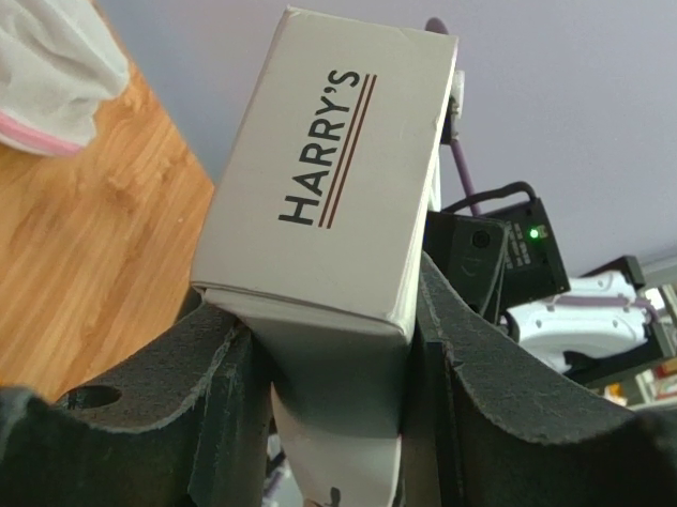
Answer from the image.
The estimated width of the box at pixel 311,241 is 31 mm.
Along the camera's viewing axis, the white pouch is 470 mm out.
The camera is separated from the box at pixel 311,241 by 97 mm.
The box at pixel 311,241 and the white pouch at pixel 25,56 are 438 mm apart.
